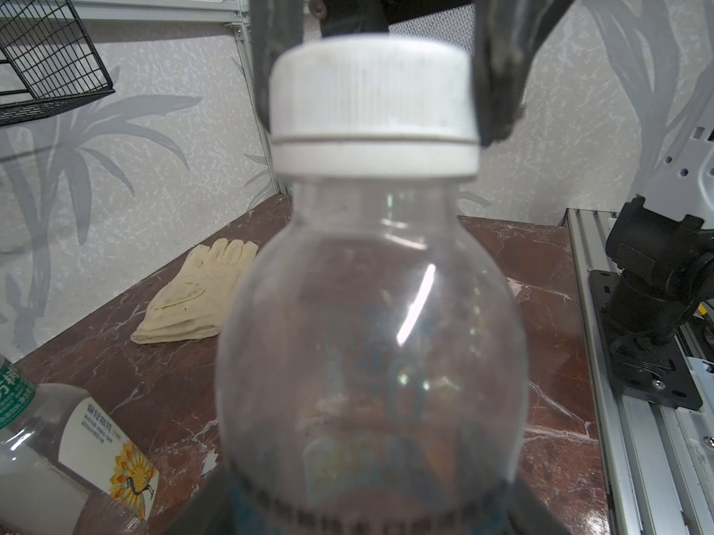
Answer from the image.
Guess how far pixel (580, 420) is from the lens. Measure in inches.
11 inches
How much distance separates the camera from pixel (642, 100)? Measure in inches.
19 inches
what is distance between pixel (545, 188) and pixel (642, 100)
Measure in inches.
7 inches
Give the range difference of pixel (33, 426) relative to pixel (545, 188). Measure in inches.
-17 inches
